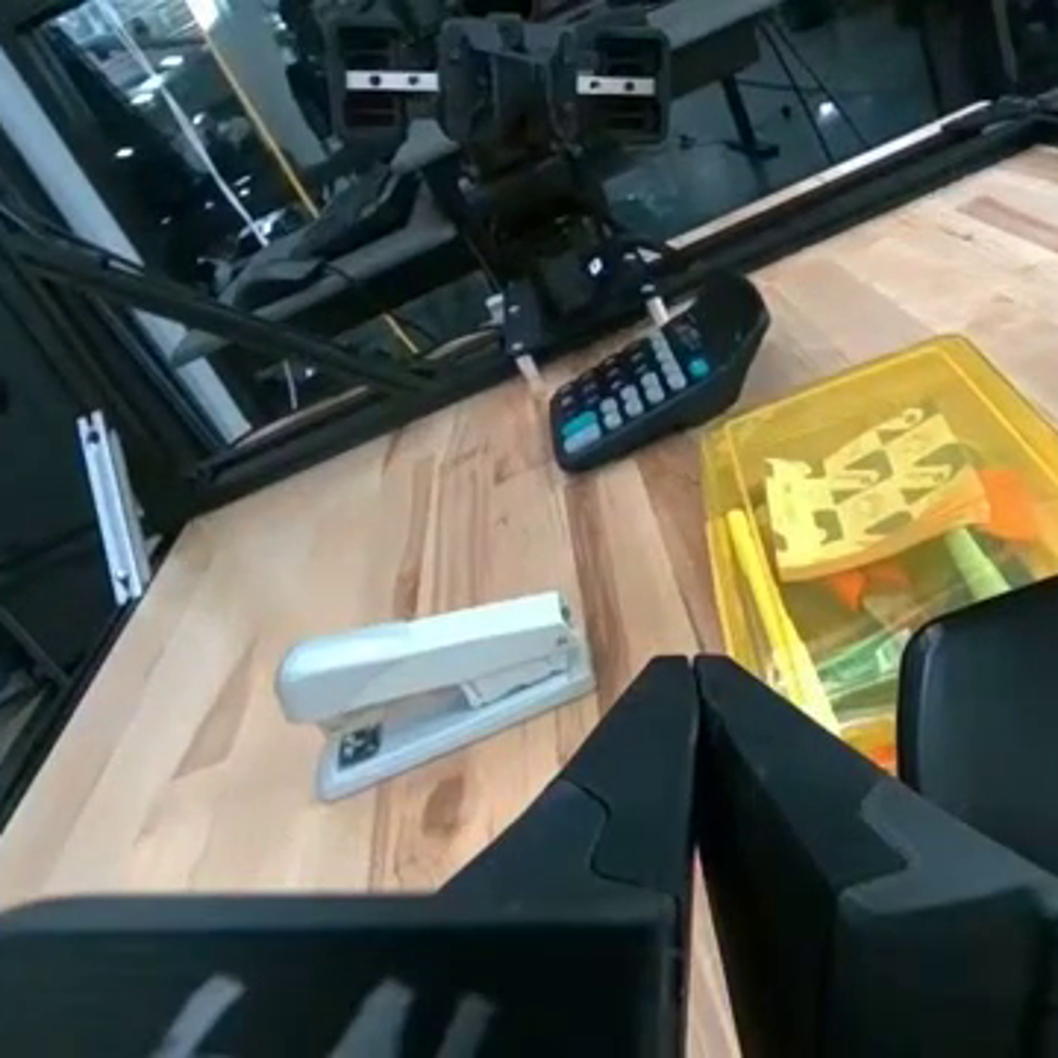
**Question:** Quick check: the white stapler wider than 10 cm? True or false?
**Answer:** false

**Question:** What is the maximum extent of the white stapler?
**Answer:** It's about 10.6 cm long.

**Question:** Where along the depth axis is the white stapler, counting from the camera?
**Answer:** It's roughly 36.6 cm from the lens.

